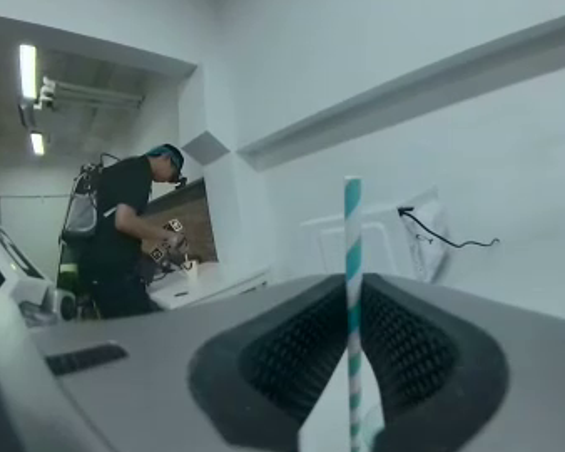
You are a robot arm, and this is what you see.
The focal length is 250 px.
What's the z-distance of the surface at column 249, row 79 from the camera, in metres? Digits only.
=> 1.479
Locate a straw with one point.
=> column 353, row 228
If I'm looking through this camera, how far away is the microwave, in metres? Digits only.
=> no microwave in view
